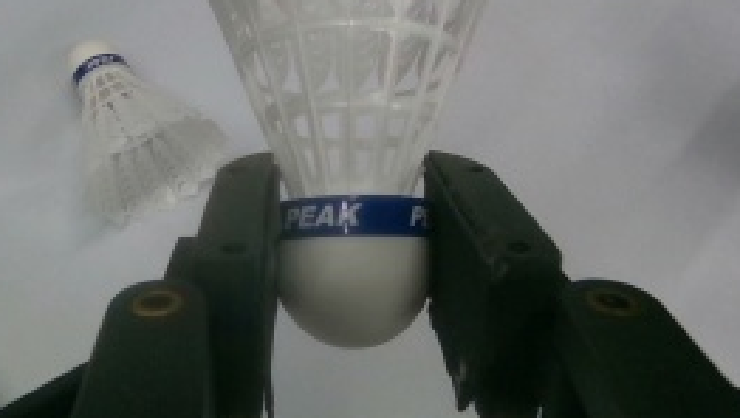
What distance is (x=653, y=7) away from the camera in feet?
1.338

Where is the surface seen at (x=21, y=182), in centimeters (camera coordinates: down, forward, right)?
(-1.1, 24.7, -15.1)

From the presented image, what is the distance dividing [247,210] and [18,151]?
21.8 centimetres

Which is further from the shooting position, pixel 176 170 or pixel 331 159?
pixel 176 170

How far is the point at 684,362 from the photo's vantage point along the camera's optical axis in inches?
2.62

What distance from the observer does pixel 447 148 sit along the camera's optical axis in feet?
1.073

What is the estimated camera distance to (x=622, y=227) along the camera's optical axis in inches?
13.89

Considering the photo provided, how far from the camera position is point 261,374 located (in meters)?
0.076

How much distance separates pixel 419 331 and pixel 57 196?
175 millimetres

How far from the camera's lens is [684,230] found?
368 millimetres

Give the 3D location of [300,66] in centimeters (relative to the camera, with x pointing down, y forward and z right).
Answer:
(-1.7, 7.2, -0.8)

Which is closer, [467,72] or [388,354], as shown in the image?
[388,354]

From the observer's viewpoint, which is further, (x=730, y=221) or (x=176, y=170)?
(x=730, y=221)

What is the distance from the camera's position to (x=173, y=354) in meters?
0.061

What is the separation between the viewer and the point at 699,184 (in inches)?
14.96

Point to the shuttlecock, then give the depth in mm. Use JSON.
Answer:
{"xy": [348, 9], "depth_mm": 70}

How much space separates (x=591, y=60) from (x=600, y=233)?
0.106 m

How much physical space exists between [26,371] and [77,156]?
92mm
